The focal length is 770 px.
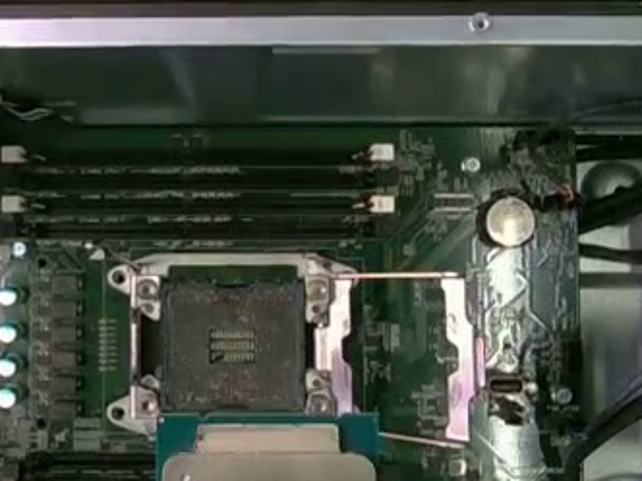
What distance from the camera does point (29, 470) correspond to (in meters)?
0.30

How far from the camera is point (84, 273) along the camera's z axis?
0.31 metres

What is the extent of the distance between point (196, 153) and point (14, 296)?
3.72 inches

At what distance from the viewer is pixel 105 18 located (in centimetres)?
16.7

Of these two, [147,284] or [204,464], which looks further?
[147,284]

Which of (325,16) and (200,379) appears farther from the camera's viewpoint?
(200,379)

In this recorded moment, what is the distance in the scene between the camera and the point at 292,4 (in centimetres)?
17.1

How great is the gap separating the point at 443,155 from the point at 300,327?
0.09m

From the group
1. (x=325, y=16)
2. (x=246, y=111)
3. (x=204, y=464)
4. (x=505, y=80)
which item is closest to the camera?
(x=204, y=464)

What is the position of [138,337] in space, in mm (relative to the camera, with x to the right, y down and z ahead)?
(-74, 39, 307)

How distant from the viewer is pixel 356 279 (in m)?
0.32

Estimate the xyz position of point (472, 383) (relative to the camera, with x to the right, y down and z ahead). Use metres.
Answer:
(0.061, 0.058, 0.323)

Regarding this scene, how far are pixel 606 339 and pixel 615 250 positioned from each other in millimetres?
38

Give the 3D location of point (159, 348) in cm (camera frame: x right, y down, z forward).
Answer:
(-6.6, 4.4, 30.9)

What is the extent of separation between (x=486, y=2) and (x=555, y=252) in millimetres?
177

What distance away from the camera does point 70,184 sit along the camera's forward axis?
0.31 m

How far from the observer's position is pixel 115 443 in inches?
12.14

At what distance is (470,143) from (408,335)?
84mm

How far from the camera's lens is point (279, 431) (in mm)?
157

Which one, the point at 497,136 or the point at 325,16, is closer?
the point at 325,16

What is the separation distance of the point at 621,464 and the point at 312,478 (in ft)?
0.78

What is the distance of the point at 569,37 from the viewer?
0.581 feet

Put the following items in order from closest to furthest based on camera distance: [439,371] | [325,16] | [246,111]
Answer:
[325,16]
[246,111]
[439,371]
